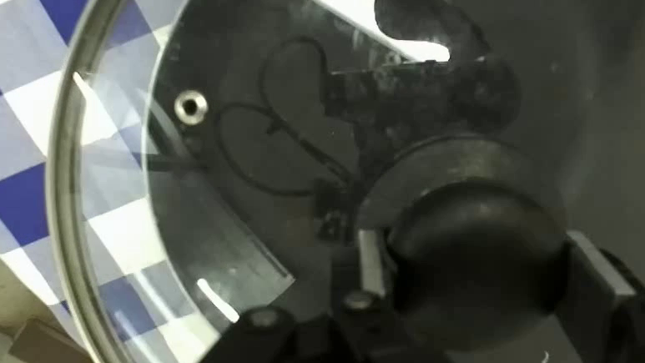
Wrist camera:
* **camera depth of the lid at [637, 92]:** 17.2 centimetres
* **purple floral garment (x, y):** Not in view
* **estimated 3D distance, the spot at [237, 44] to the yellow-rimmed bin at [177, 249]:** No yellow-rimmed bin in view
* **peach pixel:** Can't see any peach
